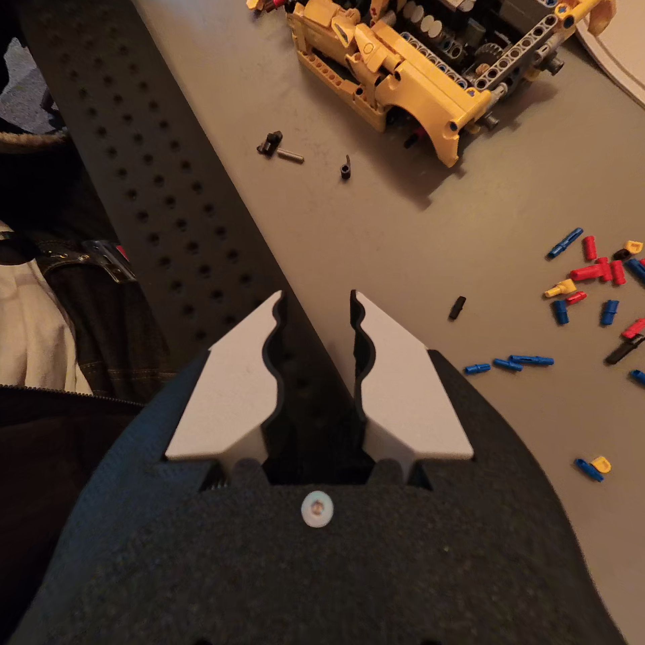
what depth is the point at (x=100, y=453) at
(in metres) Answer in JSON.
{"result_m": 0.177}

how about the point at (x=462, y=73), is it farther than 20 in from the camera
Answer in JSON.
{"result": false}

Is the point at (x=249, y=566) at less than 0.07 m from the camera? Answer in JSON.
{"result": true}

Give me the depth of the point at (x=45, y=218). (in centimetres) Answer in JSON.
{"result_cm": 29.7}

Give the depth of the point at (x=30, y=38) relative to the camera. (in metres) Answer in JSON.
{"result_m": 0.241}

